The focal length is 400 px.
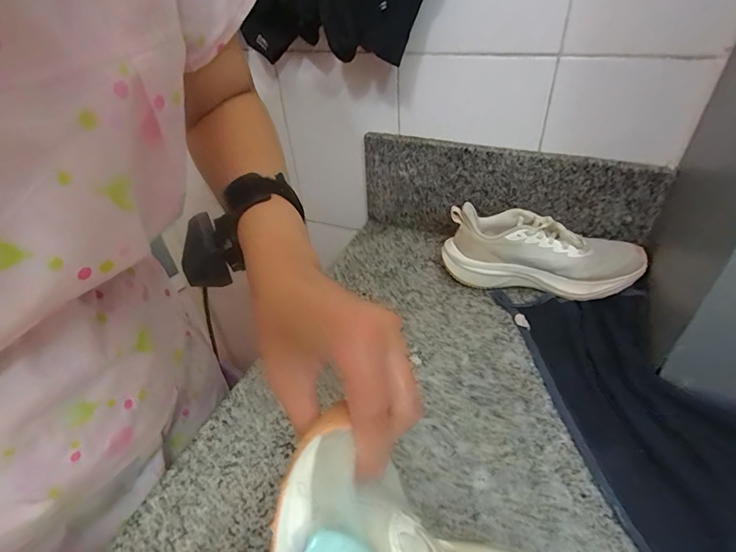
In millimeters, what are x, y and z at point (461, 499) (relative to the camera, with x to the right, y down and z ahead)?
(82, 197, 354)

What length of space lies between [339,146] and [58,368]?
495 millimetres

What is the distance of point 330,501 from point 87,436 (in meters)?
0.212

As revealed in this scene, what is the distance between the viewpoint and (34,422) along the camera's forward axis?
0.833 ft

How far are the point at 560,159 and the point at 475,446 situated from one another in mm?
371

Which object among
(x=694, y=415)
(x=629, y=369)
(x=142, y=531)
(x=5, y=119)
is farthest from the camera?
(x=629, y=369)

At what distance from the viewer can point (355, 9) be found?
0.466 metres

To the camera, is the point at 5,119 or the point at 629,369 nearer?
the point at 5,119

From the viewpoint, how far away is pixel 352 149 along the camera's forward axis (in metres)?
0.634

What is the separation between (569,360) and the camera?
449mm

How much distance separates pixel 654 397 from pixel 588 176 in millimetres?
275

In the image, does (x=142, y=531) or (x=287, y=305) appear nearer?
(x=287, y=305)

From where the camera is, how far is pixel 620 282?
0.504 metres

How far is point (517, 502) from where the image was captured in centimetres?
34.9

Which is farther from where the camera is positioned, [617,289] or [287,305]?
[617,289]

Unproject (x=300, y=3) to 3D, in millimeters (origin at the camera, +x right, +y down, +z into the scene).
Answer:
(-79, -319, 471)

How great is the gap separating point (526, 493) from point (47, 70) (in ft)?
1.437

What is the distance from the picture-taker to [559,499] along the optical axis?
351mm

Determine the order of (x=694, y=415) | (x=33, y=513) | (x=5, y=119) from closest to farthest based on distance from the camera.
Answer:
(x=5, y=119)
(x=33, y=513)
(x=694, y=415)

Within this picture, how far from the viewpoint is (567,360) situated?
1.478ft

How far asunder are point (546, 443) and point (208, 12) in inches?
18.09

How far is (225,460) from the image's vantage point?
386mm

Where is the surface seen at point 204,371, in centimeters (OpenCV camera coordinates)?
(-19.7, 11.5, 48.5)
